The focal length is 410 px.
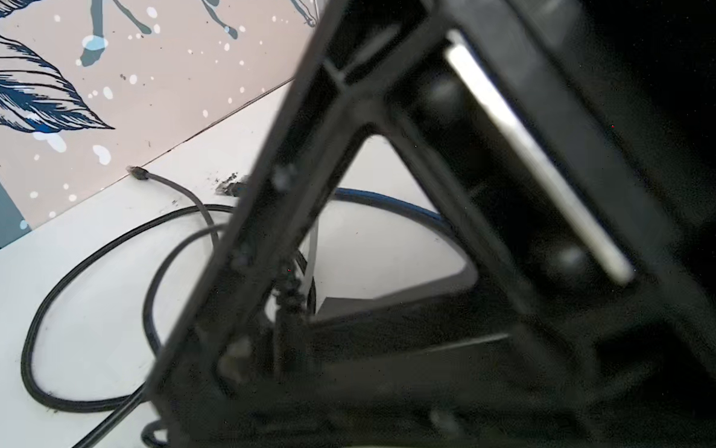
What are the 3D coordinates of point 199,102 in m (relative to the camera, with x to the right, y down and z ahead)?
(-0.245, -0.175, 0.585)

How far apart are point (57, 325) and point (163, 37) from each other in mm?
384

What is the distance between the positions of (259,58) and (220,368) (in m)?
0.659

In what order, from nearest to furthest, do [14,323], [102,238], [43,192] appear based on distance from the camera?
[14,323], [102,238], [43,192]

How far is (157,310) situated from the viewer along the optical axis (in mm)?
306

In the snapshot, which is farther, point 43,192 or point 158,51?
point 158,51

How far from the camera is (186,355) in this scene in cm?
6.8

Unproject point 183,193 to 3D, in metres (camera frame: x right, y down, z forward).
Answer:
(-0.196, -0.032, 0.431)

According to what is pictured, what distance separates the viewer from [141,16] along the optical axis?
18.96 inches

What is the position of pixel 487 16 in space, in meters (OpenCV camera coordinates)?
(0.013, -0.020, 0.043)

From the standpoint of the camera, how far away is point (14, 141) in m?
0.410

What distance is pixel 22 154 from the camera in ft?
1.376

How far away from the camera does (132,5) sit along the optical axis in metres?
0.469

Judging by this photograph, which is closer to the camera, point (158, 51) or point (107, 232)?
point (107, 232)

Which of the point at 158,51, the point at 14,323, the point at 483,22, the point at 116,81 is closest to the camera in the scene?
the point at 483,22

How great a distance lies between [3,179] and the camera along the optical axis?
1.348ft

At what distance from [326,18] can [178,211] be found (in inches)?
15.43

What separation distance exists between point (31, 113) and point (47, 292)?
22.3cm

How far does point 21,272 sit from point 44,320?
0.091 meters

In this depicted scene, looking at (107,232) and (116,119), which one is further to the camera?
(116,119)

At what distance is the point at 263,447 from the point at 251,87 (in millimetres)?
656

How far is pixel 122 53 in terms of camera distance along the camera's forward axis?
47.7 centimetres

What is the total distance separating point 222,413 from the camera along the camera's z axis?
0.069 metres
